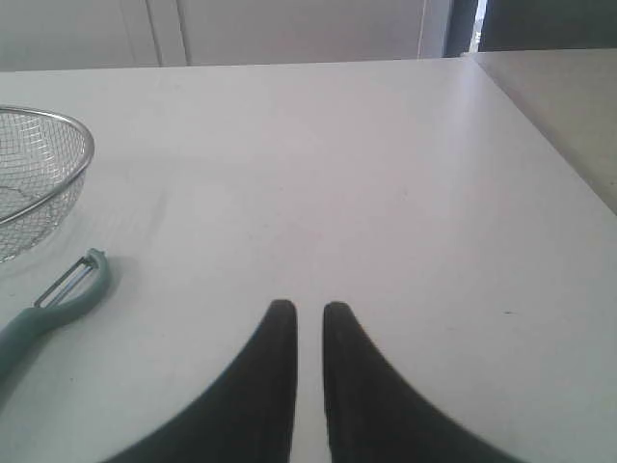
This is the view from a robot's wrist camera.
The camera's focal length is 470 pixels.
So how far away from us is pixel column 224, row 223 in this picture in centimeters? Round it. 40
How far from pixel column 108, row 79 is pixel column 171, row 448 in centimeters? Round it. 71
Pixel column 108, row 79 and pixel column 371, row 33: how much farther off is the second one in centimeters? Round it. 33
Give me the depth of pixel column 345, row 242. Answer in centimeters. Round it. 38
